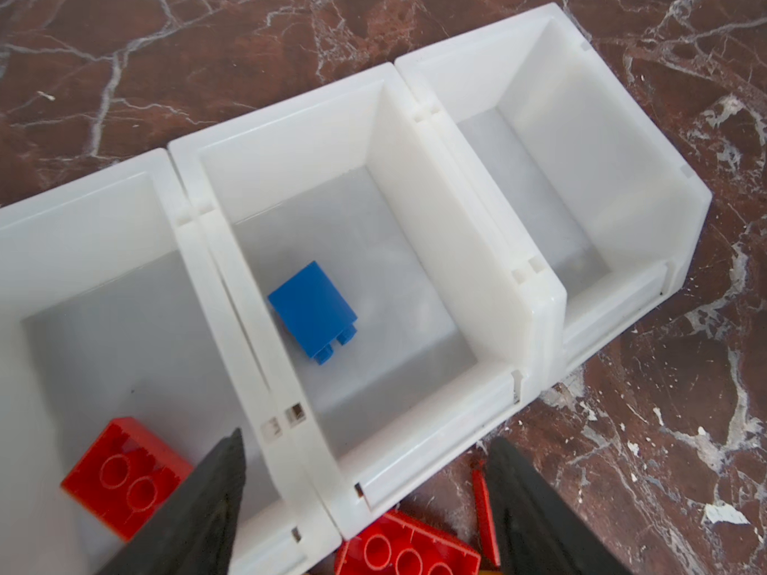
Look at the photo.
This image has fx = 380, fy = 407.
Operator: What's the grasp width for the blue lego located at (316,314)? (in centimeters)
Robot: 3.1
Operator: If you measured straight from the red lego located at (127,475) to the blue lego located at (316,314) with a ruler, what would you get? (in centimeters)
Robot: 10.9
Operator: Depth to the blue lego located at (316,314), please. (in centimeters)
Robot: 19.7
